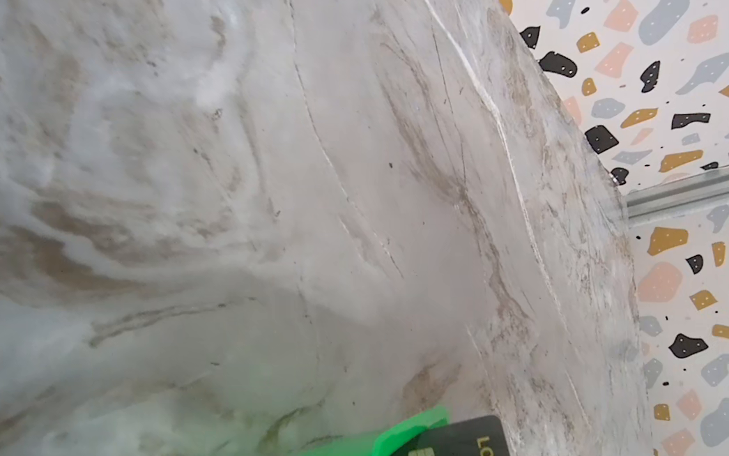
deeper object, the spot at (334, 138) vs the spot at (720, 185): the spot at (720, 185)
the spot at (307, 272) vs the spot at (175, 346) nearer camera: the spot at (175, 346)
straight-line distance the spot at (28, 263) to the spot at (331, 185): 115 mm
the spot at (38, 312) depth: 114 mm
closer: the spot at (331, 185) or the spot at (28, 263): the spot at (28, 263)
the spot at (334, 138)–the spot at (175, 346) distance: 112 mm
